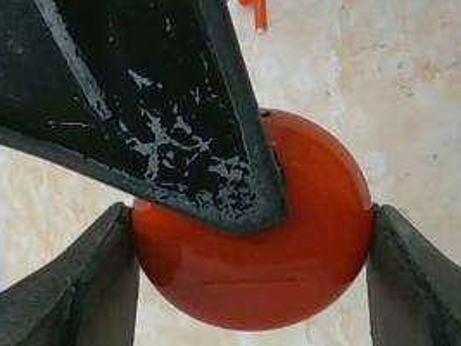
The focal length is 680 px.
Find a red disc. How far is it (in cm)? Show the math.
Location: (266, 279)
Endpoints: (168, 299), (357, 165)
Apparent size = sqrt((357 - 168)^2 + (299 - 165)^2) = 232 px
Real size ≈ 4.6 cm
Distance = focal length * real size / apparent size = 680 * 4.6 / 232 = 13.5 cm
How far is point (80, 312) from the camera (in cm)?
9.3
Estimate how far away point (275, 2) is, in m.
0.391
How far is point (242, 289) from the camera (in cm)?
13.3
